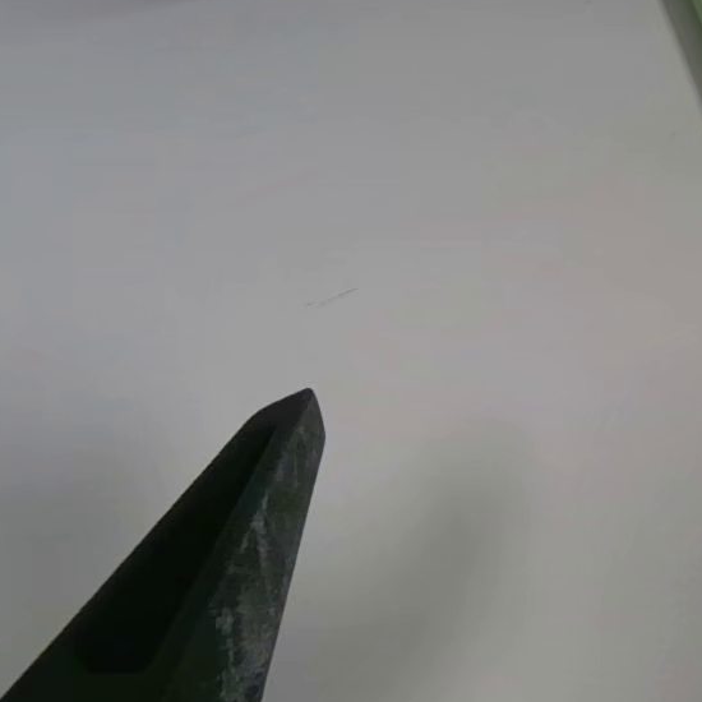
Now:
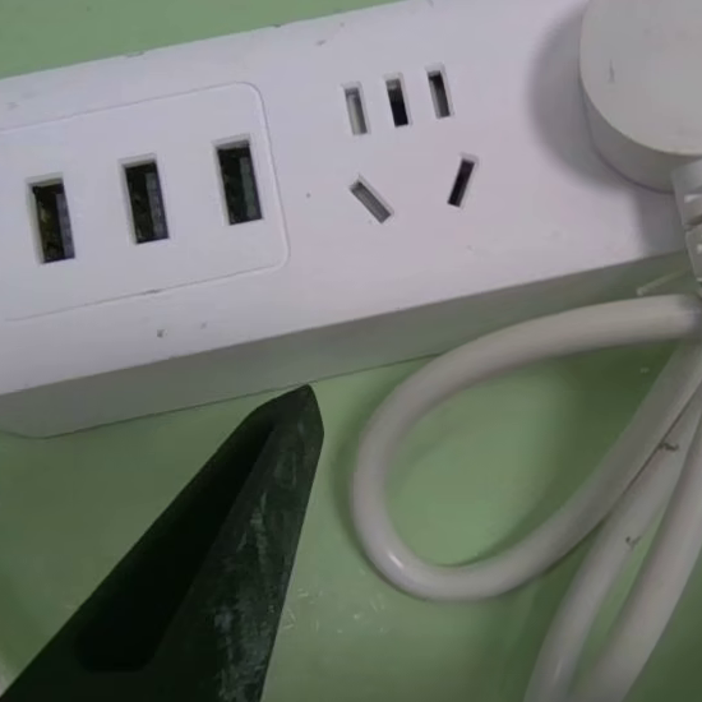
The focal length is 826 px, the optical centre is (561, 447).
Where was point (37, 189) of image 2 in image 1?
out of view
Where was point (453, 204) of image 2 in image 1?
out of view
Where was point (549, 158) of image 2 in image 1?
out of view
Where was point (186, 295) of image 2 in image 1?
out of view
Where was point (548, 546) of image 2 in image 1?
out of view
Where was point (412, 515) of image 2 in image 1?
out of view
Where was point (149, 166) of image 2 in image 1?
out of view
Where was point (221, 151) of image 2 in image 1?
out of view
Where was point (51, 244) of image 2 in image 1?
out of view
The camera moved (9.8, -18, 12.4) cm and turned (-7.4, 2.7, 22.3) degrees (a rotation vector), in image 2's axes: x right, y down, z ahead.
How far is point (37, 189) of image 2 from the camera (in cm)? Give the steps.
Same point in image 1: out of view, so can't triangulate
Depth ≈ 12.2 cm
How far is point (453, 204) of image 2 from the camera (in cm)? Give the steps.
Same point in image 1: out of view, so can't triangulate
Depth ≈ 12.1 cm
